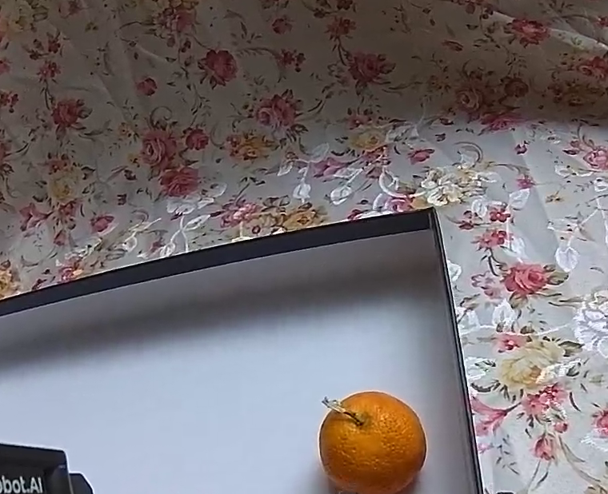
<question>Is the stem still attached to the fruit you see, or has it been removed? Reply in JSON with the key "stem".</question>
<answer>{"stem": "attached"}</answer>
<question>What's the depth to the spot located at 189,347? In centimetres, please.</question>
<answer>About 30.7 centimeters</answer>
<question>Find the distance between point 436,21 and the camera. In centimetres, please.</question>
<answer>About 36.9 centimeters</answer>
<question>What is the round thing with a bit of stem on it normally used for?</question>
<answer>It is a fruit that is normally peeled and eaten.</answer>
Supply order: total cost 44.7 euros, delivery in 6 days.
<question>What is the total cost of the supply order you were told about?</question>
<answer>The total cost of the supply order is 44.7 euros.</answer>
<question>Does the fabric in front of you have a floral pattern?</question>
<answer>Yes, it does.</answer>
